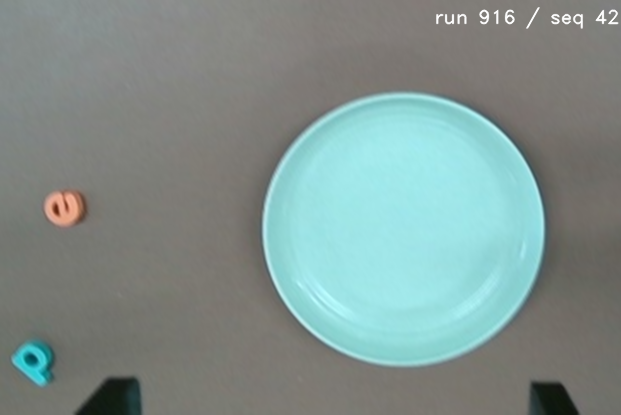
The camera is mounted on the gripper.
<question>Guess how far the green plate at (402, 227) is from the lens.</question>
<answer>Maybe 48.8 cm.</answer>
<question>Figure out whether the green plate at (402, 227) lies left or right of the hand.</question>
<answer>Right, judging by the image.</answer>
